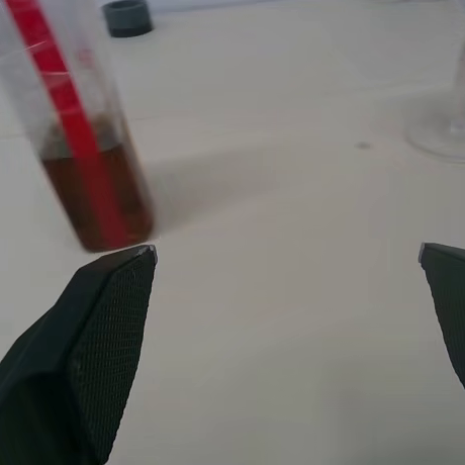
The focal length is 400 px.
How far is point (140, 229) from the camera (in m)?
0.230
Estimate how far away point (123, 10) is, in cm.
53.0
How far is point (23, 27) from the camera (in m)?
0.154
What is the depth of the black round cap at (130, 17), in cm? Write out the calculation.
True size ≈ 5.9 cm
Opposite edges: (106, 23), (149, 13)
Apparent size = √((149 − 106)² + (23 − 13)²) = 44 px
Depth = focal length × true size / apparent size = 400 × 5.9 / 44 = 53.6 cm
